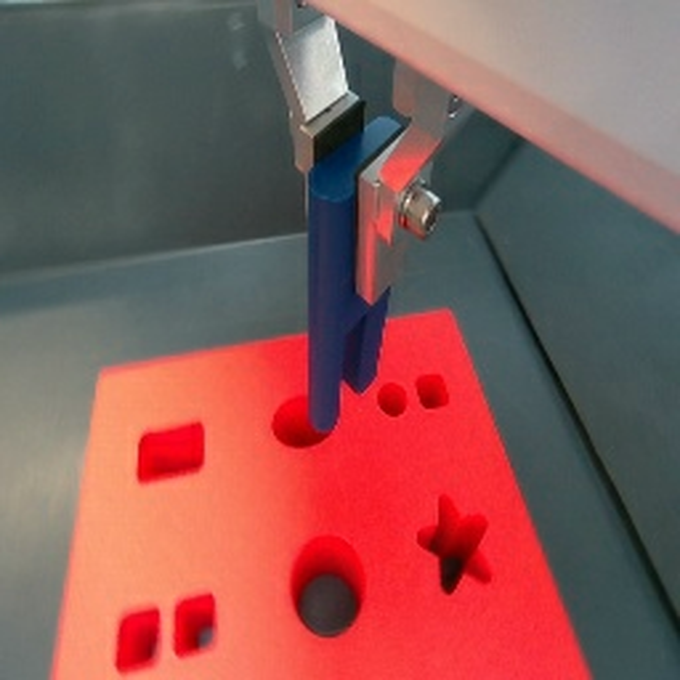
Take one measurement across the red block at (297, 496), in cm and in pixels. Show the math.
Actual span ≈ 22.9 cm
Edge pixels: (83, 496), (519, 496)
Span in pixels = 519 − 83 = 436 px
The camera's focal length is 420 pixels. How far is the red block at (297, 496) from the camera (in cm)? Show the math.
Distance from the camera = focal length × actual span / span in pixels = 420 × 22.9 / 436 = 22.1 cm
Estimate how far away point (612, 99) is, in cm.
6.0
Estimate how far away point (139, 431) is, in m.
0.232
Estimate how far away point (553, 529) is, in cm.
26.2
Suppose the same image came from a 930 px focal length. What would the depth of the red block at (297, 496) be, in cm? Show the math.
Distance from the camera = focal length × actual span / span in pixels = 930 × 22.9 / 436 = 48.8 cm
